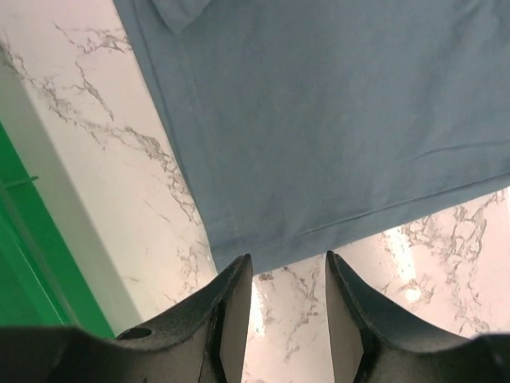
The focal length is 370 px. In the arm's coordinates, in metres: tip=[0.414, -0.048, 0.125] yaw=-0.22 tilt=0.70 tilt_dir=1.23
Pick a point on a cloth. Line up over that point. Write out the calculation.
Cloth: pixel (330, 117)
Where the gripper would land: (273, 215)
Error right in the image: about 0.040 m
Error up in the image: about 0.065 m
Image right, in the arm's axes = (cos(yaw), sin(yaw)) = (cos(-0.22), sin(-0.22)) = (0.976, -0.218)
Image up, in the arm's axes = (-sin(yaw), cos(yaw)) = (0.218, 0.976)
Move = error right * image right + error up * image up = 0.040 * (0.976, -0.218) + 0.065 * (0.218, 0.976) = (0.053, 0.055) m
Target = tip + move = (0.414, -0.048) + (0.053, 0.055) = (0.467, 0.007) m
Length of the move = sqrt(0.053^2 + 0.055^2) = 0.076 m
Lined up before moving (within 0.02 m)? 0.076 >= 0.02, so no
